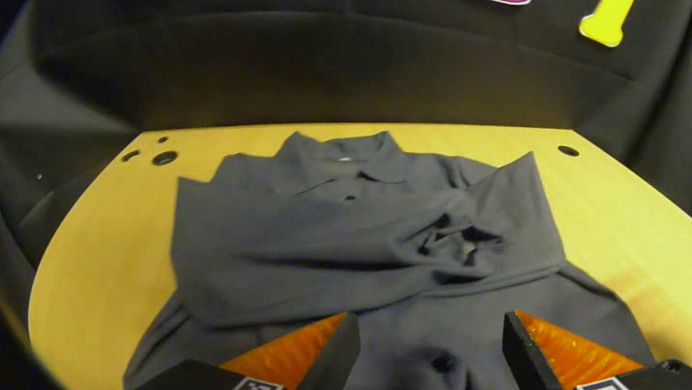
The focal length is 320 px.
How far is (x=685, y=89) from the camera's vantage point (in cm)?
34.4

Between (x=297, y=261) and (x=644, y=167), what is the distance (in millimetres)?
829

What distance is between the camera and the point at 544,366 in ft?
0.239

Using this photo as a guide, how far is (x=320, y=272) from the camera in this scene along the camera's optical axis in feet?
0.941

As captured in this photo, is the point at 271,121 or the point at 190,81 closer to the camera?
the point at 190,81

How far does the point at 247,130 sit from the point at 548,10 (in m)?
0.643

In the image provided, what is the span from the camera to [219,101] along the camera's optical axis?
54.6 centimetres

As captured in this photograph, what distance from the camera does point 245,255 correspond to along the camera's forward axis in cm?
29.9

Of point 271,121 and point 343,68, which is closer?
point 343,68

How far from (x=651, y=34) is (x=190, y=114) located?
43.28 inches

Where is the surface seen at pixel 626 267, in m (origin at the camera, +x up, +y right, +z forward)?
(-0.126, 0.376, 0.286)

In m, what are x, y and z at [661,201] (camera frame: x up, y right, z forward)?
(-0.028, 0.652, 0.397)

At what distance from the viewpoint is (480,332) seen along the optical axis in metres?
0.226

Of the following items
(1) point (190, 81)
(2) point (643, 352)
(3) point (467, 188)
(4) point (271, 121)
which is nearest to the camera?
(2) point (643, 352)

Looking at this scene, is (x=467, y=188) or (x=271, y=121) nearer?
(x=467, y=188)

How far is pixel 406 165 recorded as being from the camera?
0.487m

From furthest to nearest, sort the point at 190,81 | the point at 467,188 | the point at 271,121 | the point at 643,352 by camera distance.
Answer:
1. the point at 271,121
2. the point at 190,81
3. the point at 467,188
4. the point at 643,352

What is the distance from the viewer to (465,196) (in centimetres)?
40.0

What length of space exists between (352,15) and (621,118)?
735 millimetres

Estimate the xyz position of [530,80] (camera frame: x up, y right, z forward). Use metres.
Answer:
(0.278, 0.374, 0.524)

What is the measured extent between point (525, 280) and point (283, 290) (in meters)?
0.242

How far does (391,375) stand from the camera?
0.654ft

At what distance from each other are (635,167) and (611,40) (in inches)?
15.67
